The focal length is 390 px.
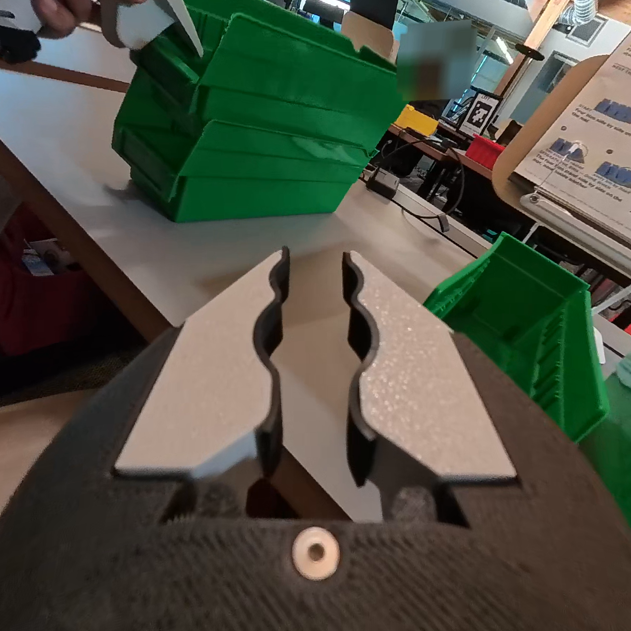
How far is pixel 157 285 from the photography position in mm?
276

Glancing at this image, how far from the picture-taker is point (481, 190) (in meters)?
1.992

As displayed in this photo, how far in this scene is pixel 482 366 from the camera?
0.085 m

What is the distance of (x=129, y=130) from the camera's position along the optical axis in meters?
0.328

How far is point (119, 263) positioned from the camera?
0.276 meters

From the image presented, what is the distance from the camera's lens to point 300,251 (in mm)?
410

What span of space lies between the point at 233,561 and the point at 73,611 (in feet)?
0.060

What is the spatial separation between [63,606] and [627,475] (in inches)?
12.12

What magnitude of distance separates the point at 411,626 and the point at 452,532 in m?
0.012

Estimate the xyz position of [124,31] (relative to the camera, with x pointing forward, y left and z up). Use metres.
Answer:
(0.271, 0.142, 0.213)

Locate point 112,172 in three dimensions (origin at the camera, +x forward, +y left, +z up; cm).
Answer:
(36.4, 19.6, 14.1)

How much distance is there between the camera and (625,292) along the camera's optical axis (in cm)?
52.3

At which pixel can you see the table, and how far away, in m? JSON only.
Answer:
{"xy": [156, 250], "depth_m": 0.305}

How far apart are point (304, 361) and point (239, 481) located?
210 mm

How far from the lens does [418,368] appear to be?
0.084 meters
